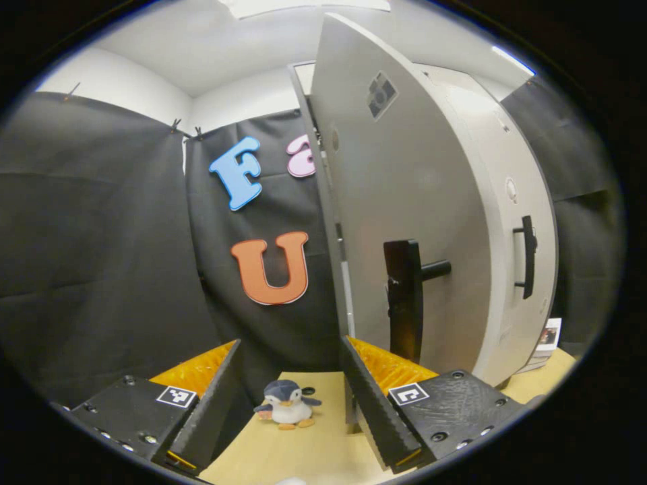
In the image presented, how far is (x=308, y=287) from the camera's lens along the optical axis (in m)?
0.84

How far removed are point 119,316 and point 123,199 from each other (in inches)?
17.84

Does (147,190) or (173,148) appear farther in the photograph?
(173,148)

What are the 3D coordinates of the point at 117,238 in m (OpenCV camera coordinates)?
(-0.652, -0.020, 0.453)

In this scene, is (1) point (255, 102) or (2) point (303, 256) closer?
(2) point (303, 256)

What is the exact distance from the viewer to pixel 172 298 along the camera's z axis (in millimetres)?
632

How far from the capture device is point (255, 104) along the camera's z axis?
1.07 m

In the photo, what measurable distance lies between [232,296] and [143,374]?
1.805 ft

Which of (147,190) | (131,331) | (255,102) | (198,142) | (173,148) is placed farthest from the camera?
(255,102)

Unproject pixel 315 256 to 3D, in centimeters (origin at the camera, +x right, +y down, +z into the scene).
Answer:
(-3.2, 6.5, 84.4)

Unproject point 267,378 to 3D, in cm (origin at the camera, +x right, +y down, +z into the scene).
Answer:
(-25.0, 76.7, 83.6)

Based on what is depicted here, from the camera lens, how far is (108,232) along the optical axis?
16.52 inches

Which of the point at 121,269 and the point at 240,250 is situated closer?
the point at 121,269

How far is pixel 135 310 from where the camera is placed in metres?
0.47

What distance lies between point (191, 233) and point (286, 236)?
432mm

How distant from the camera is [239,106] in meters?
1.08

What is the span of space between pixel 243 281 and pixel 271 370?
521mm

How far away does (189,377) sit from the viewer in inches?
2.93

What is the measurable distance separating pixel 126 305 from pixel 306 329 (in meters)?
0.71

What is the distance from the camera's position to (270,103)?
3.502ft

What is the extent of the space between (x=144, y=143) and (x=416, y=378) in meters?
1.02

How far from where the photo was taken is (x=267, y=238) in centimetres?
85.0

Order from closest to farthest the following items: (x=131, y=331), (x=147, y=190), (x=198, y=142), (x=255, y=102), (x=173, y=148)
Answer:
(x=131, y=331) → (x=147, y=190) → (x=173, y=148) → (x=198, y=142) → (x=255, y=102)
